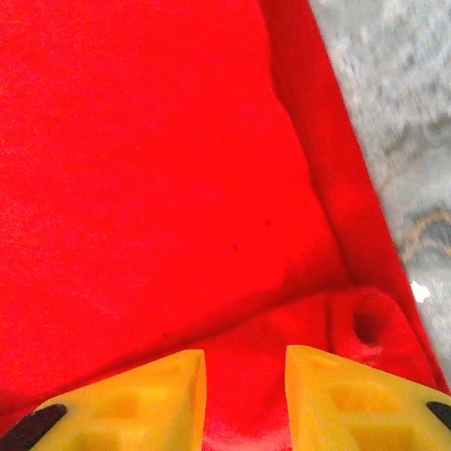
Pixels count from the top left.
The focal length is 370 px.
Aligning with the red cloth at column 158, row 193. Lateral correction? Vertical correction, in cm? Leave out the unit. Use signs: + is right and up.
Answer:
-3.5, 2.0
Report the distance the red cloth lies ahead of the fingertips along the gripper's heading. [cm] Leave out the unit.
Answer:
7.2
